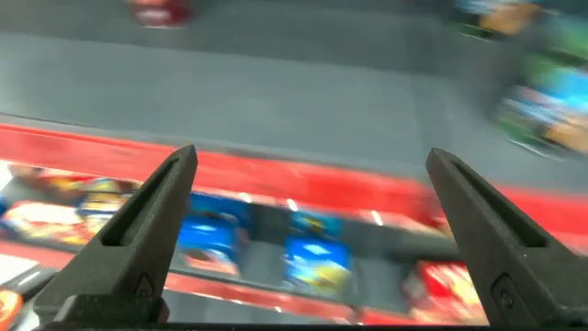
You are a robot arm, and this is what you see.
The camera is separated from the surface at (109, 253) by 7 cm.
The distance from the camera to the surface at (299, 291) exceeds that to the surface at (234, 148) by 27 cm.
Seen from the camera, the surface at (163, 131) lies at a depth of 28 cm.
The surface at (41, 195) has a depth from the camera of 64 cm.
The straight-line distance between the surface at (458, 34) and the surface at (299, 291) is 47 cm.
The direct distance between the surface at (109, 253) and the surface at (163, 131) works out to 22 cm.
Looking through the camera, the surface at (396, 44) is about 37 cm away.
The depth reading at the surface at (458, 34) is 38 cm.
